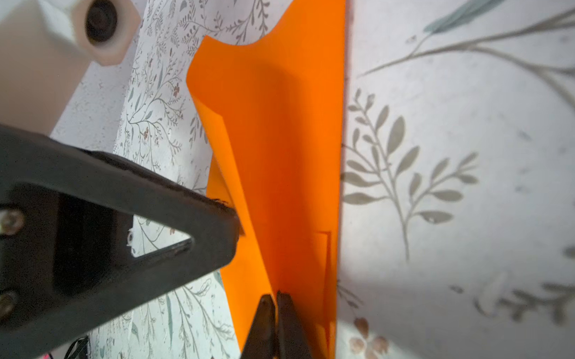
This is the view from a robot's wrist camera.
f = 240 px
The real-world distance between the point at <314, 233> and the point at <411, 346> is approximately four centimetres.
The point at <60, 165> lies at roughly six centimetres from the camera.
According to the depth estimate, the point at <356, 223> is eight centimetres from the camera.
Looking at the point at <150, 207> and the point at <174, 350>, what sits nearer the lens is the point at <150, 207>.
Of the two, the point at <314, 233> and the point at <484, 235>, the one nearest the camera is the point at <484, 235>.
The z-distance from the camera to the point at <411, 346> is seven centimetres.
